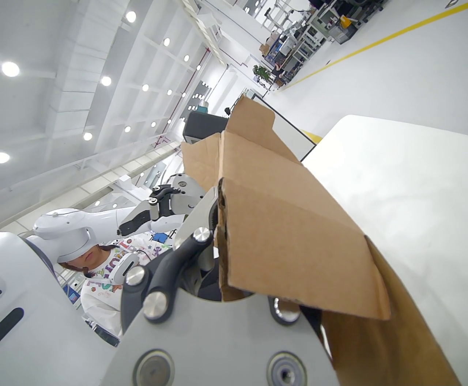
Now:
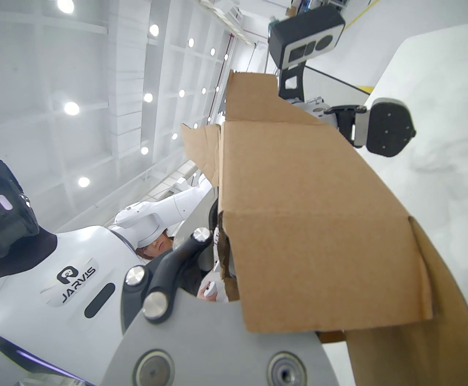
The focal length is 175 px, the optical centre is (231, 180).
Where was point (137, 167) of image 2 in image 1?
[73, 153]
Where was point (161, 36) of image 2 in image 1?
[136, 24]
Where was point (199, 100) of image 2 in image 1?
[162, 100]
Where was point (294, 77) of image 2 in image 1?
hidden
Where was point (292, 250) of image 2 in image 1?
moved
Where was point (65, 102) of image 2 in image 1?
[4, 61]
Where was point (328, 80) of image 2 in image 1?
[284, 121]
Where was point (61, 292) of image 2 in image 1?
out of view
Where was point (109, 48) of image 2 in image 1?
[75, 18]
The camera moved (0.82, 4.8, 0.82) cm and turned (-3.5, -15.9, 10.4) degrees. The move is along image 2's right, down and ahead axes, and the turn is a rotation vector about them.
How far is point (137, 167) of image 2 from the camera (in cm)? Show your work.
Match in image 1: (73, 153)
Lens distortion: too large to triangulate
Depth ≈ 498.0 cm
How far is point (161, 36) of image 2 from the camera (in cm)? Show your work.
Match in image 1: (136, 24)
Lens distortion: too large to triangulate
Depth ≈ 376.8 cm
